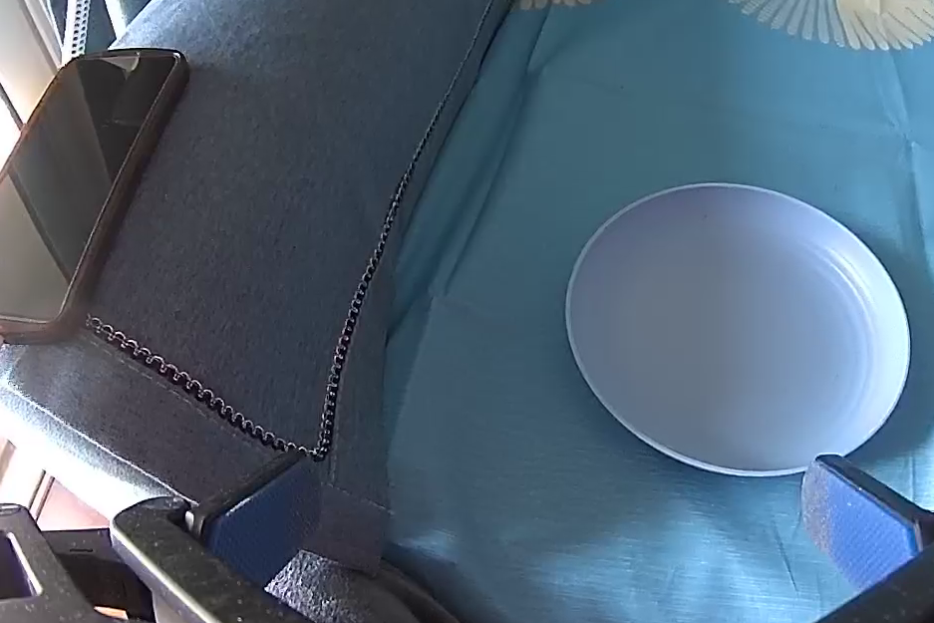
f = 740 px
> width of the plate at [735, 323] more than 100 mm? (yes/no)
Yes
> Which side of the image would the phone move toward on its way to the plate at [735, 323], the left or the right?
Right
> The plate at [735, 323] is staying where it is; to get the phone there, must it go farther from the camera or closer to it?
Farther
